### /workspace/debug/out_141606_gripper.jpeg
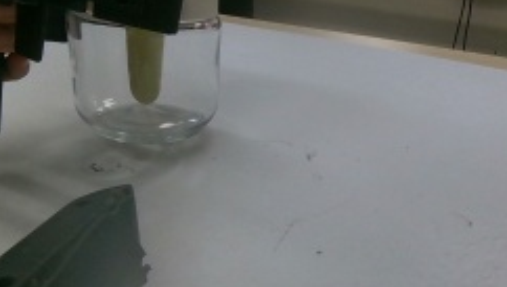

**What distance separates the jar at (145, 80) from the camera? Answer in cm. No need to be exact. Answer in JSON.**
{"result_cm": 26}

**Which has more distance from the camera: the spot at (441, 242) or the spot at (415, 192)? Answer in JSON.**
{"result": "spot at (415, 192)"}

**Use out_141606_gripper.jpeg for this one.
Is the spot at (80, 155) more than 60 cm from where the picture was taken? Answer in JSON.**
{"result": false}

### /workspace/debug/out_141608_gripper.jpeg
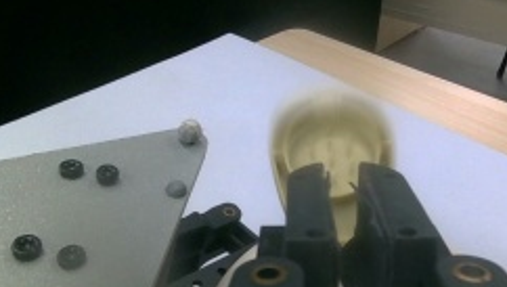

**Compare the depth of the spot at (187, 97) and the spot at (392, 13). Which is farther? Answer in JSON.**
{"result": "spot at (392, 13)"}

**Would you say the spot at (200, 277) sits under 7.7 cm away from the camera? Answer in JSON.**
{"result": false}

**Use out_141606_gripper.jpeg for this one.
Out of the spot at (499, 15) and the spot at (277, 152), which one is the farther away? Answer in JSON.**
{"result": "spot at (499, 15)"}

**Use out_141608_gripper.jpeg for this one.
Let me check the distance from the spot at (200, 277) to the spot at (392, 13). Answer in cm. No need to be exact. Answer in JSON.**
{"result_cm": 164}

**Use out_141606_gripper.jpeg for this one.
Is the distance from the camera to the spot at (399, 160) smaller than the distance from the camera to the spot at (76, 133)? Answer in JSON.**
{"result": true}

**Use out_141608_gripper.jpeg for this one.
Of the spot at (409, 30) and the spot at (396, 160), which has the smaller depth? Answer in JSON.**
{"result": "spot at (396, 160)"}

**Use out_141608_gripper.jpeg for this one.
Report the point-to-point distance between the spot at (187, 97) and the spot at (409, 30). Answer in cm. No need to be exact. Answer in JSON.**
{"result_cm": 180}

